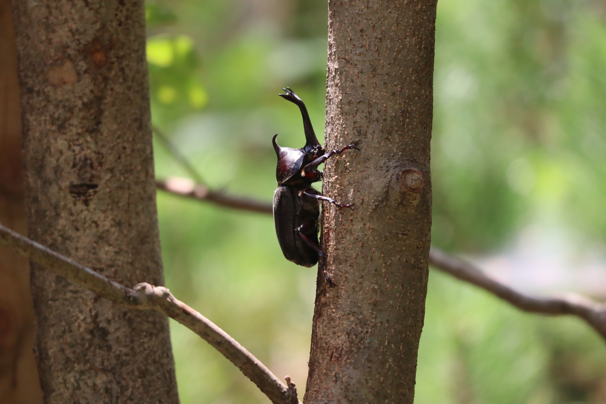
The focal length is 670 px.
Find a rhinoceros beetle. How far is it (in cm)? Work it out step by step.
Pixel: (300, 194)
Endpoints: (300, 100), (302, 265)
Size in the image = √((302 - 300)² + (265 - 100)²) = 165 px
Actual size ≈ 6.6 cm
Distance from the camera = focal length × actual size / size in the image = 670 × 6.6 / 165 = 26.8 cm
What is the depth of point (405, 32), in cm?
20.1
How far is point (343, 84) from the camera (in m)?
0.205
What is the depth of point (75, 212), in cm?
22.3
